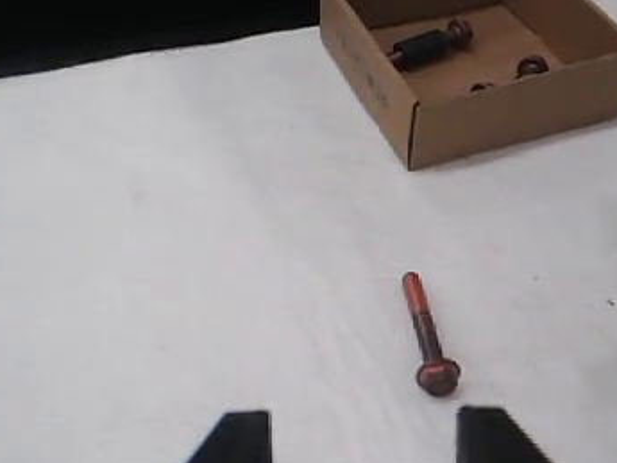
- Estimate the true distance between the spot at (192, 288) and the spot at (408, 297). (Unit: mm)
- 108 mm.
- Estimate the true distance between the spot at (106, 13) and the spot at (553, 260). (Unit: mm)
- 354 mm.
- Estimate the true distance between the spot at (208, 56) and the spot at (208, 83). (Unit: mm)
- 31 mm.
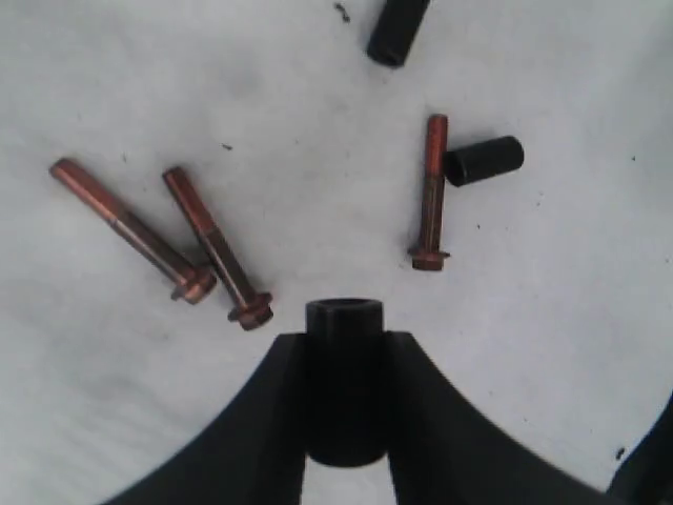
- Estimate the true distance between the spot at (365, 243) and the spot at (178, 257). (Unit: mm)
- 87 mm.
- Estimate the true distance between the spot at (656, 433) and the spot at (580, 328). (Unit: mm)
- 105 mm.
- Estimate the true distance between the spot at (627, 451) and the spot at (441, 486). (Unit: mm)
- 341 mm.
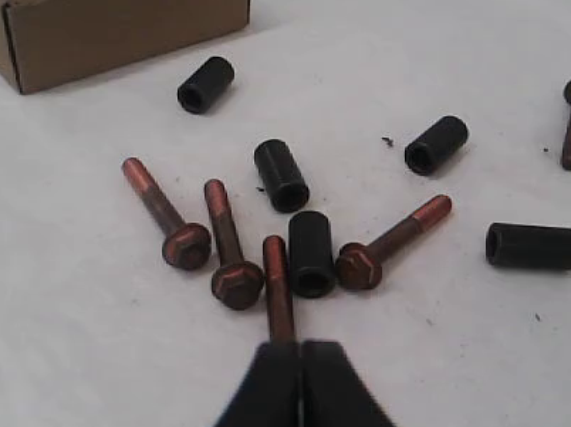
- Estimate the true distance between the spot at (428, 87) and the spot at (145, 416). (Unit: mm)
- 257 mm.
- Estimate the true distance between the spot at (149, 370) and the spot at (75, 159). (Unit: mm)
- 126 mm.
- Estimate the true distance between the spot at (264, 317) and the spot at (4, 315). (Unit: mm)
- 92 mm.
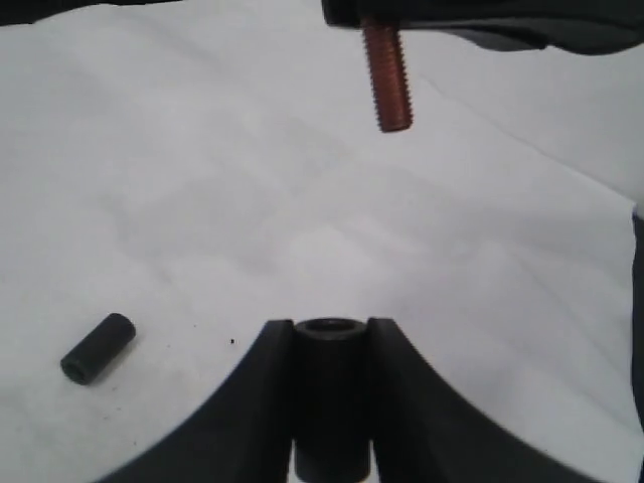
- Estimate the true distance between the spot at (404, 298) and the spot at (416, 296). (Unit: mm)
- 11 mm.
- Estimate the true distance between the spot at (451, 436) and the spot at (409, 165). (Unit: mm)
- 448 mm.
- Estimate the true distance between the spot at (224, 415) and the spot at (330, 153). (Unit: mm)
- 406 mm.
